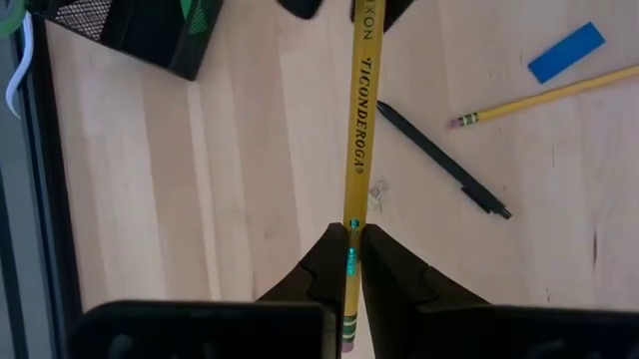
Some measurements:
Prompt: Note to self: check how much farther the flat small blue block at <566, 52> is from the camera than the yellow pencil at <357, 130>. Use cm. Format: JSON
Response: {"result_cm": 15.5}

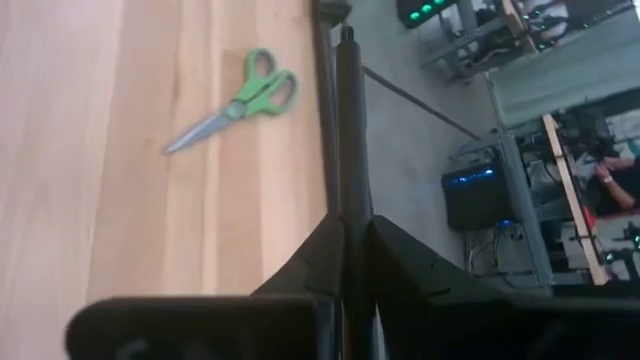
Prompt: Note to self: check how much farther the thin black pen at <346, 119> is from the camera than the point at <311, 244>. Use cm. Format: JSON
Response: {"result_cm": 3.7}

